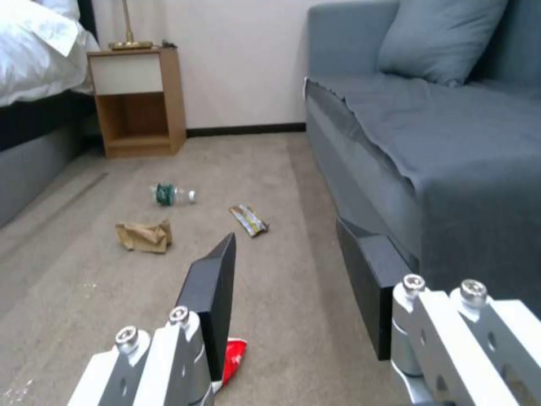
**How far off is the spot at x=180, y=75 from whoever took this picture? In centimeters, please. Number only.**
173.2

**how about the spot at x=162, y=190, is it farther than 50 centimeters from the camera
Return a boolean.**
True

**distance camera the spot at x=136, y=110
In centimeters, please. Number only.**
177.5

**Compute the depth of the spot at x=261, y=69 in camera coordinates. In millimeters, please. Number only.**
1763

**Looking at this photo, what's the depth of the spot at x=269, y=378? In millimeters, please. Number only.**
512

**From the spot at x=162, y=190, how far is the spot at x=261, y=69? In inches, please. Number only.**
38.9

